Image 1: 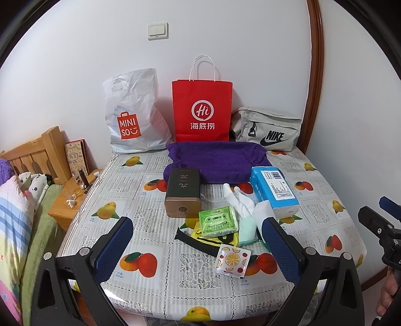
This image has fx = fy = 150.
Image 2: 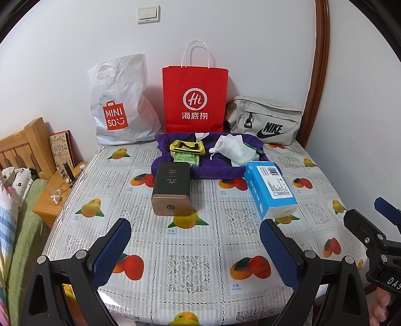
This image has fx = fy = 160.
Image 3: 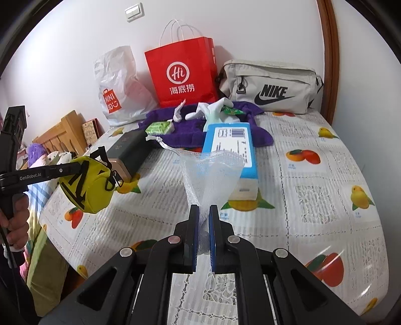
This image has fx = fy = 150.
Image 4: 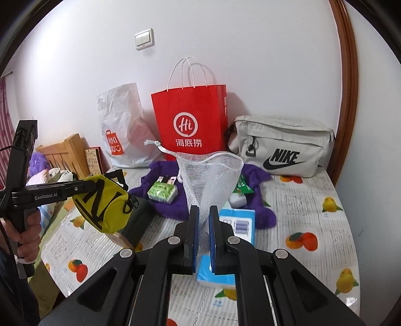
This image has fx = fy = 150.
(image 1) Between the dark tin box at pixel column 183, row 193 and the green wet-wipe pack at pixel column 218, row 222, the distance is 4.1 inches.
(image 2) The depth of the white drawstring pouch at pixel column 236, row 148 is 18.9 inches.
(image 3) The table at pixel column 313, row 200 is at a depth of 8.2 inches.
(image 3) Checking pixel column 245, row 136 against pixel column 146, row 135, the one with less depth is pixel column 245, row 136.
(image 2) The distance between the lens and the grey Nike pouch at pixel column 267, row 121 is 23.3 inches.
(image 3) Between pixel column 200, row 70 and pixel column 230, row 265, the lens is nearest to pixel column 230, row 265.
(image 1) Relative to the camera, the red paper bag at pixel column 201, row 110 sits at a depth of 21.9 inches.
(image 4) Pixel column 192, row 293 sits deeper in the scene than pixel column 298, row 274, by 6.7 inches.
